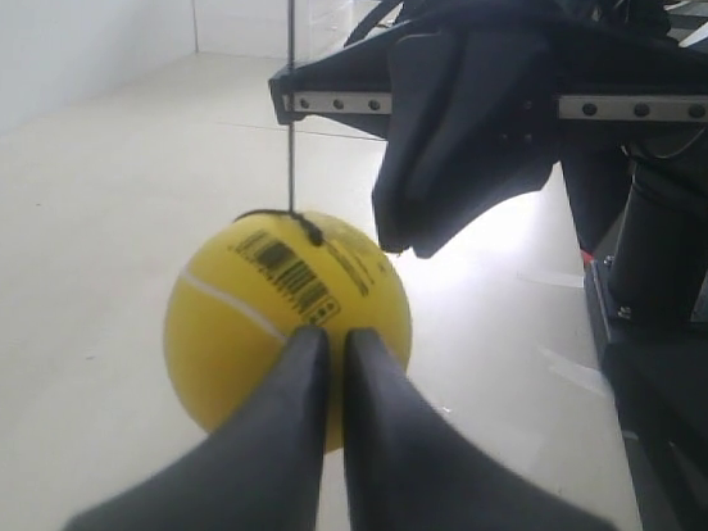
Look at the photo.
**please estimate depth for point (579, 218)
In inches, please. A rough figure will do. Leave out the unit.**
26

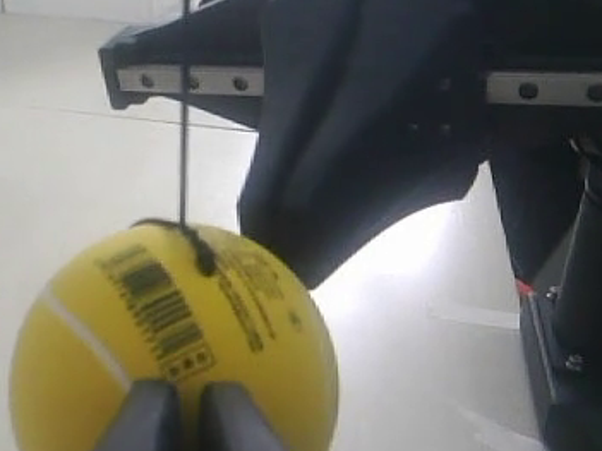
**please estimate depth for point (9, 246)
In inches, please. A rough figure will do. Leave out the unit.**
24

